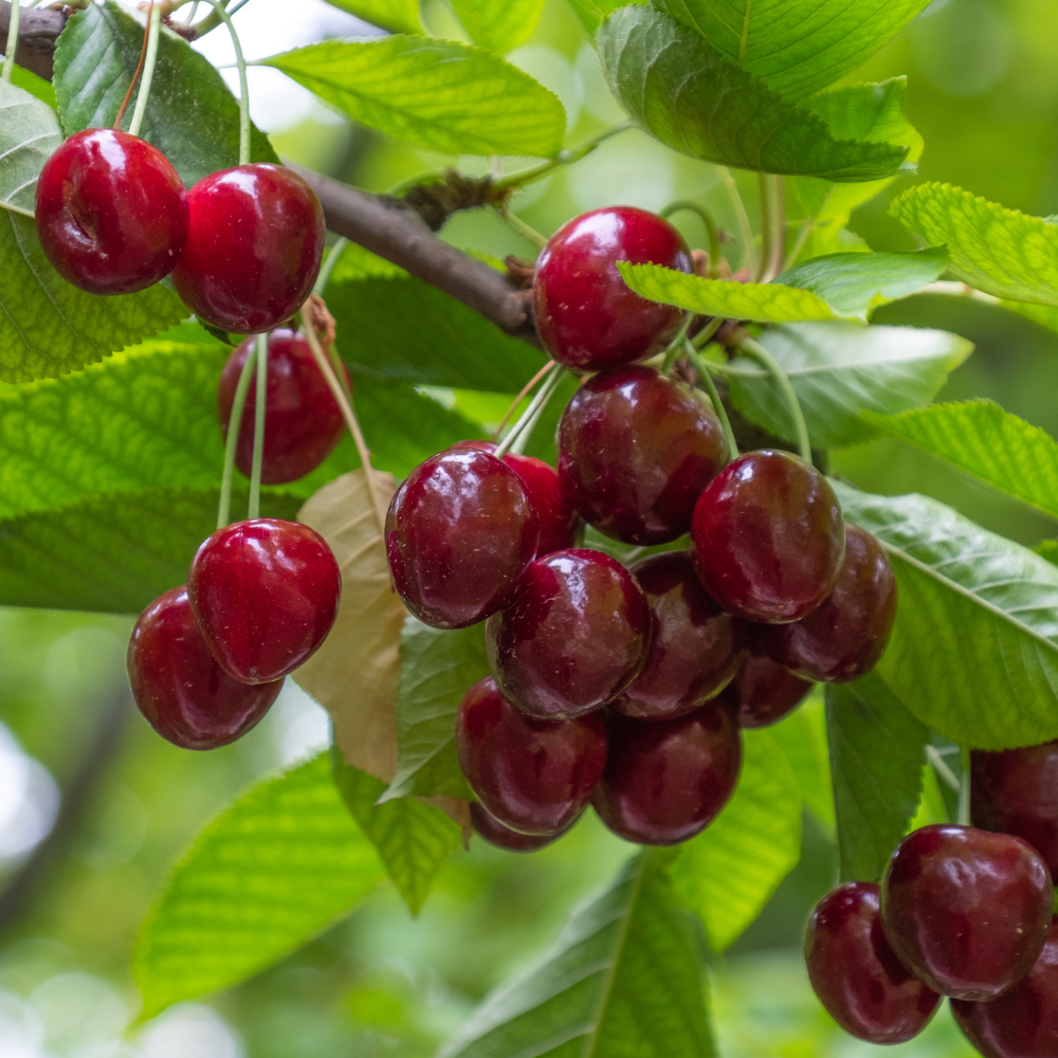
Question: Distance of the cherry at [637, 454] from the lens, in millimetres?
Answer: Roughly 245 millimetres.

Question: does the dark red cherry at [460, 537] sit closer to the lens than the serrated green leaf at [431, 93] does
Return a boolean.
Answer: true

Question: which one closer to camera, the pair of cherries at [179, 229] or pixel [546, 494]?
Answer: It's the pair of cherries at [179, 229].

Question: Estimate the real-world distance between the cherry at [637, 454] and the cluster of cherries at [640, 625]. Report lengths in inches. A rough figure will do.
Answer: I get 1 inch.

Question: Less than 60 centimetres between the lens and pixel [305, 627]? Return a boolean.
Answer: true

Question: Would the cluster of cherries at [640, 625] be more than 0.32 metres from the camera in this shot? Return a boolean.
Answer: false

